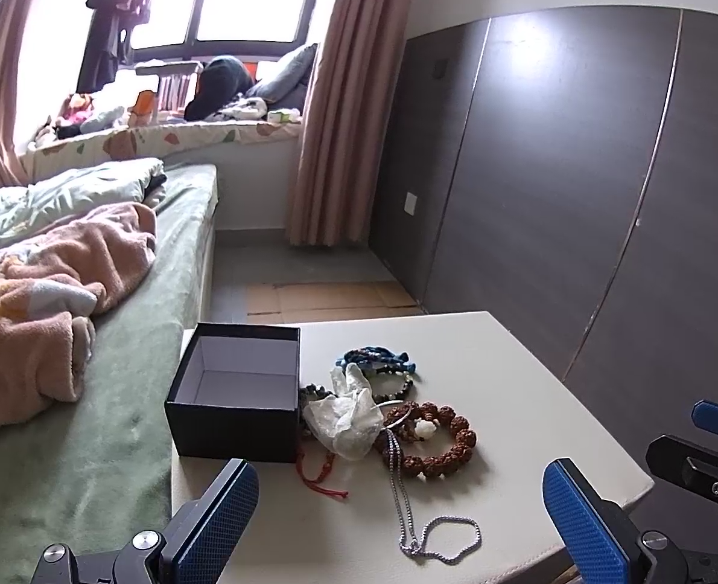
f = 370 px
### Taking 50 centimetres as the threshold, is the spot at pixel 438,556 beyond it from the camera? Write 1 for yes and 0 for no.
0

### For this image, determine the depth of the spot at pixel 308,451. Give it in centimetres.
Close to 28.8 centimetres.

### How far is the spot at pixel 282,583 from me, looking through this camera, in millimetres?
It's about 179 millimetres away.

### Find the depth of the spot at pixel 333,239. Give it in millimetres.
Roughly 1863 millimetres from the viewpoint.

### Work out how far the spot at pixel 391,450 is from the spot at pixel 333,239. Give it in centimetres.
I'd say 164.0 centimetres.

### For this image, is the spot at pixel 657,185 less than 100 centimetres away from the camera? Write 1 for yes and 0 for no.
1

